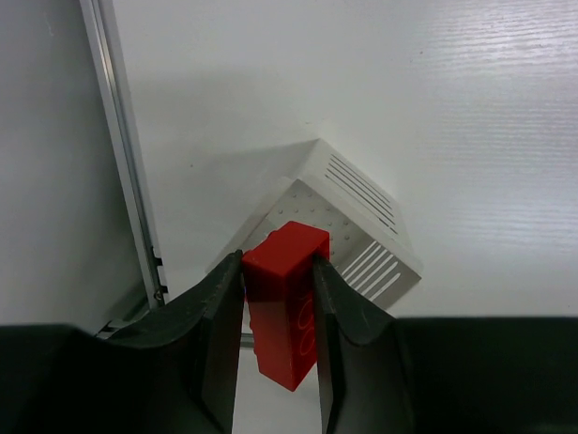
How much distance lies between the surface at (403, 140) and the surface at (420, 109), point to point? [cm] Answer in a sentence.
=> Going straight from the surface at (403, 140) to the surface at (420, 109) covers 2.3 cm.
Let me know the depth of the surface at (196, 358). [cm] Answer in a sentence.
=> The depth of the surface at (196, 358) is 8.4 cm.
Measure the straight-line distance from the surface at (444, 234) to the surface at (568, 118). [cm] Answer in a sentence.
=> Between the surface at (444, 234) and the surface at (568, 118), the distance is 10.4 cm.
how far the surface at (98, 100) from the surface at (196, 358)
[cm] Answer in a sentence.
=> The distance from the surface at (98, 100) to the surface at (196, 358) is 32.8 cm.
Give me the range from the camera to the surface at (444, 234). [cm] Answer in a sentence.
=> The surface at (444, 234) is at a depth of 26.6 cm.
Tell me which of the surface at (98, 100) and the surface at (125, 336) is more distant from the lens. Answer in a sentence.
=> Comparing the surface at (125, 336) and the surface at (98, 100), the more distant object is the surface at (98, 100).
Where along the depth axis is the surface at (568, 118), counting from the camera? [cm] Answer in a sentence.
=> The estimated depth of the surface at (568, 118) from the camera is 22.4 cm.
